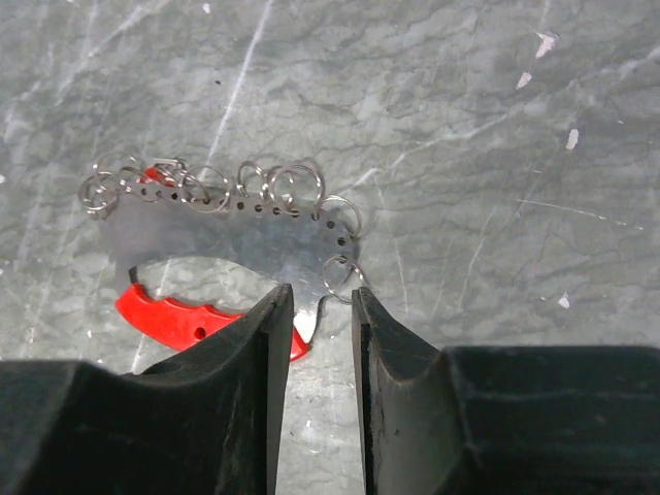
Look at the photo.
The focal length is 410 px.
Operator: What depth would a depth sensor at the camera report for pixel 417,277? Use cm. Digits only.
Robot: 18.6
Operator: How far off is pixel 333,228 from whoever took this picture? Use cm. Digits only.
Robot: 19.6
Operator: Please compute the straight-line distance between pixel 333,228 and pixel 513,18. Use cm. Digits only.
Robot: 11.9
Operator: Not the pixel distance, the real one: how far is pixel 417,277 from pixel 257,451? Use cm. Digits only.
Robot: 12.0
